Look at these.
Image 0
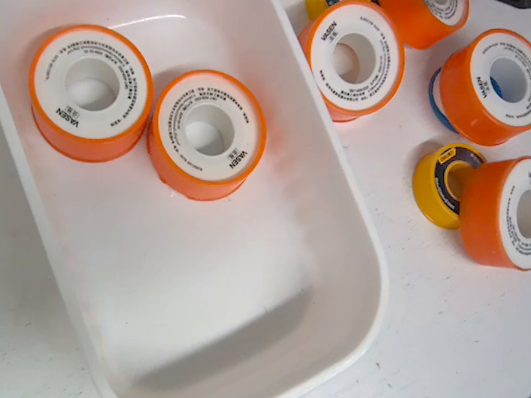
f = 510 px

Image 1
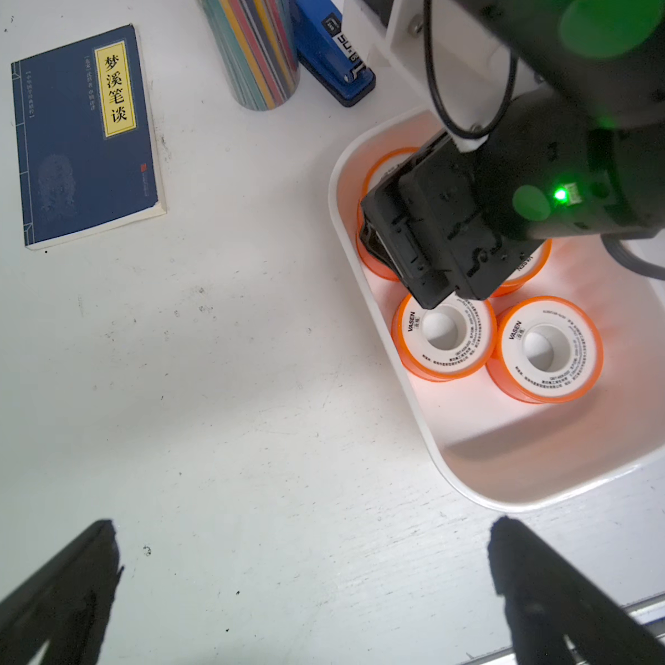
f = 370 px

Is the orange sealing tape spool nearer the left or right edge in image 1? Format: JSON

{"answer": "right"}

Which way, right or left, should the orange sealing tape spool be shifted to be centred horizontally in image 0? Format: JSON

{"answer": "right"}

